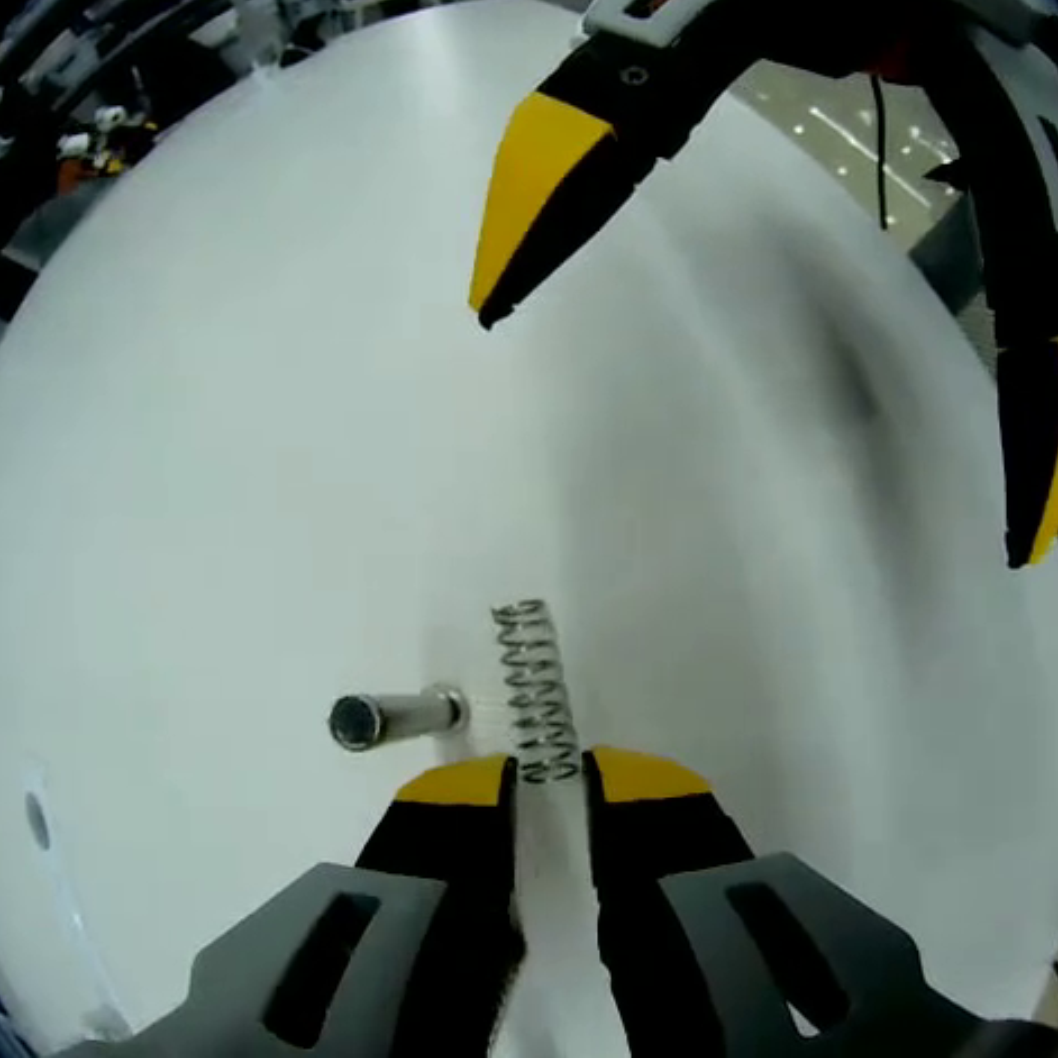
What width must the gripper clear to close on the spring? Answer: 1.6 cm
